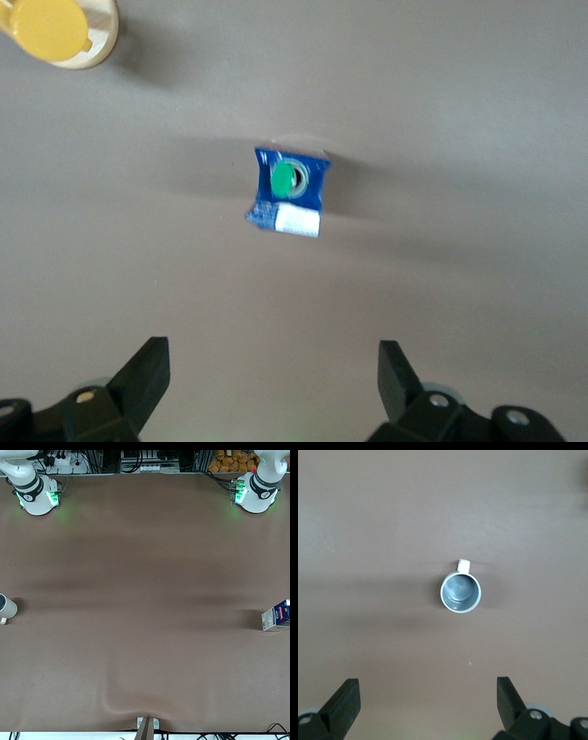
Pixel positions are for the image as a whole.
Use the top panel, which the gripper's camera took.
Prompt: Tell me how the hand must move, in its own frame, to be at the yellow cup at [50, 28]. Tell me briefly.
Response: That's 220 mm to the left, 230 mm up and 187 mm forward.

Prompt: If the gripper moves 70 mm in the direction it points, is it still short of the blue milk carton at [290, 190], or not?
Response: Yes

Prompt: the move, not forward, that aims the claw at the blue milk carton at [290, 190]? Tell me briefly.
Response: Just 4 mm to the right and 79 mm up.

